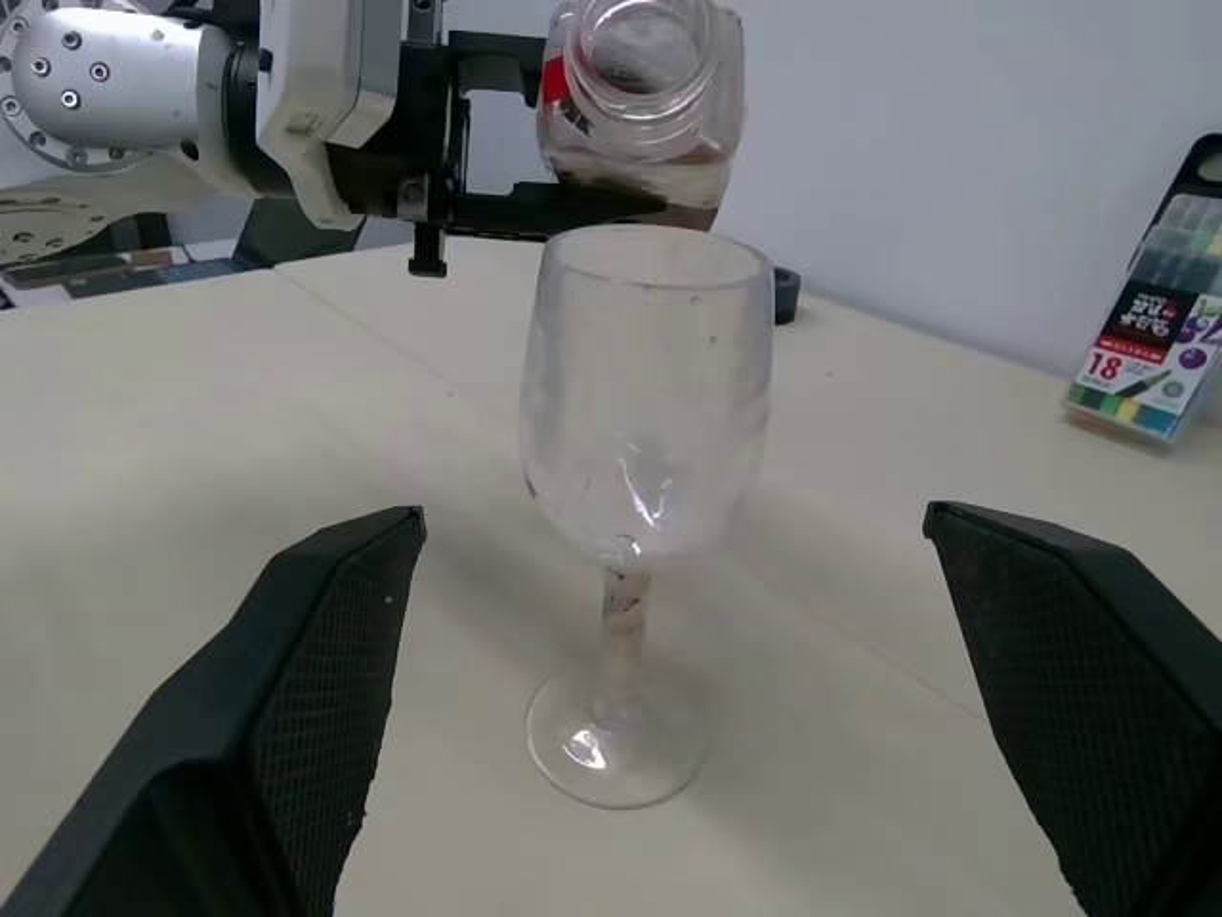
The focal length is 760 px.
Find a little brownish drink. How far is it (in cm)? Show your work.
Location: (669, 169)
Edges: (541, 90), (743, 120)
Apparent size = √((743 − 541)² + (120 − 90)²) = 204 px
Physical size ≈ 6.1 cm
Distance from the camera = focal length × physical size ÷ apparent size = 760 × 6.1 ÷ 204 = 22.7 cm
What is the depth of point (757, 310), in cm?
20.1
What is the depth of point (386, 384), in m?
0.523
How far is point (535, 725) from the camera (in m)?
0.280
